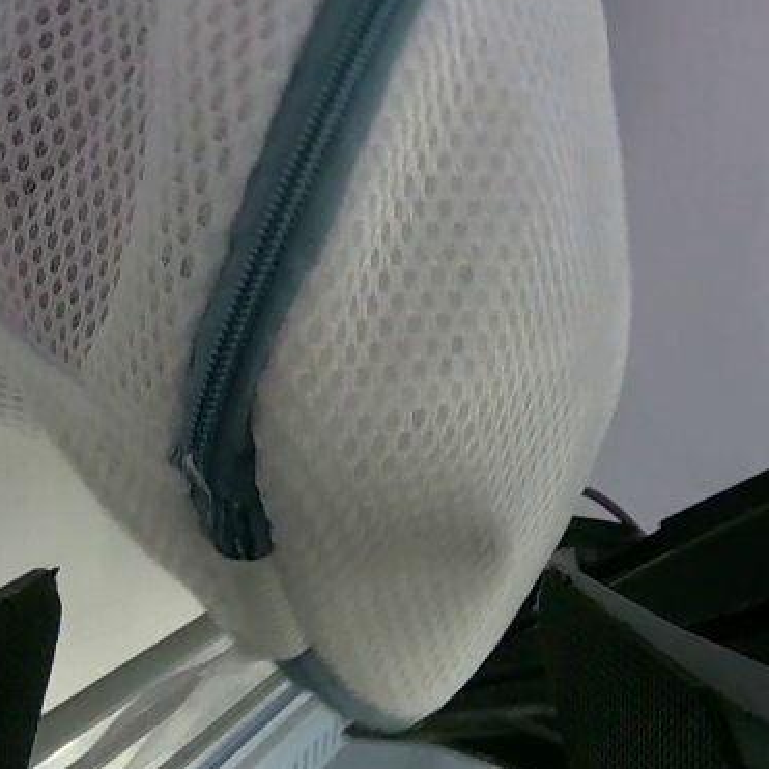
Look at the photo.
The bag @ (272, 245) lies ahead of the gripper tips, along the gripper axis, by 0.006 m.
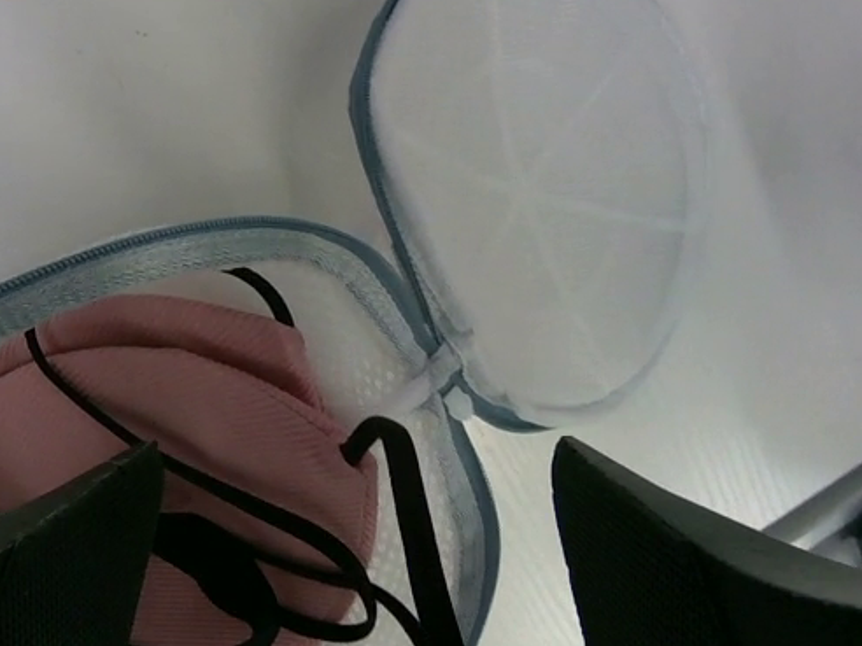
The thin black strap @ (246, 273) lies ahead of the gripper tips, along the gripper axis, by 0.042 m.
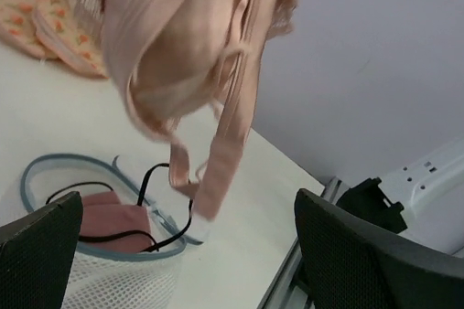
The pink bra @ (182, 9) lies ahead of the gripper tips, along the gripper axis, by 0.084 m.
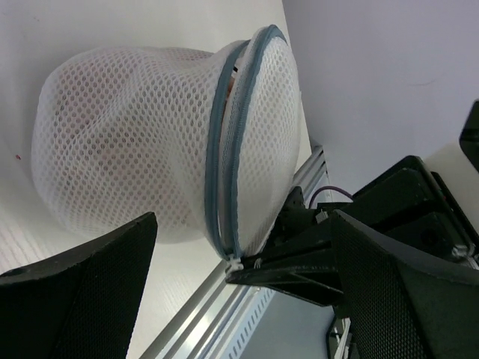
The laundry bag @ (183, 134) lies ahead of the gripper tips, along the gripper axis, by 0.038 m.
